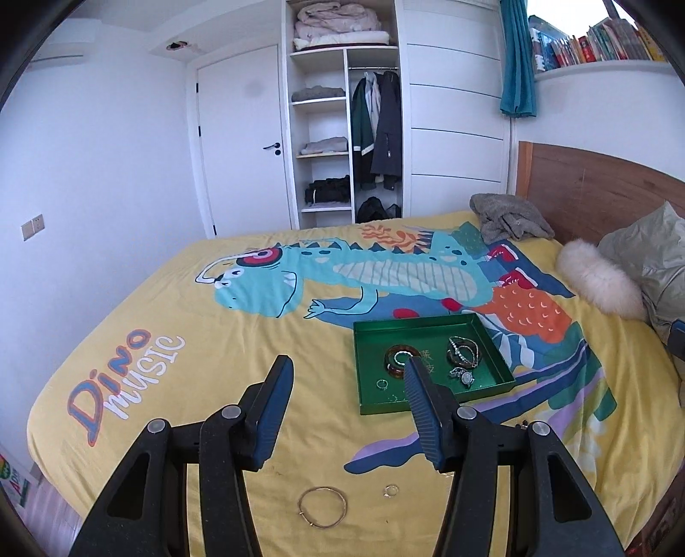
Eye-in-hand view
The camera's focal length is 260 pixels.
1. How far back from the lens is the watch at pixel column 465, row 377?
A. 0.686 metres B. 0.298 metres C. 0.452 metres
C. 0.452 metres
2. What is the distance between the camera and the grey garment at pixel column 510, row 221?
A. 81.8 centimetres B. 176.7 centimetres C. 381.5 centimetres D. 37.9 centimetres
A. 81.8 centimetres
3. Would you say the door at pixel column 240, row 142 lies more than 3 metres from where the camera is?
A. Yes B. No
B. No
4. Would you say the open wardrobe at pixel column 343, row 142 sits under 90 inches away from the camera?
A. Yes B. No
A. Yes
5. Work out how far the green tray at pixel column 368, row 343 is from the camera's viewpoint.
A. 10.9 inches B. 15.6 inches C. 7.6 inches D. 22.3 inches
D. 22.3 inches
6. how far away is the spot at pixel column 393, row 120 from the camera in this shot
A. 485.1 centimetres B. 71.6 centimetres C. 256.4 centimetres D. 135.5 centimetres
D. 135.5 centimetres
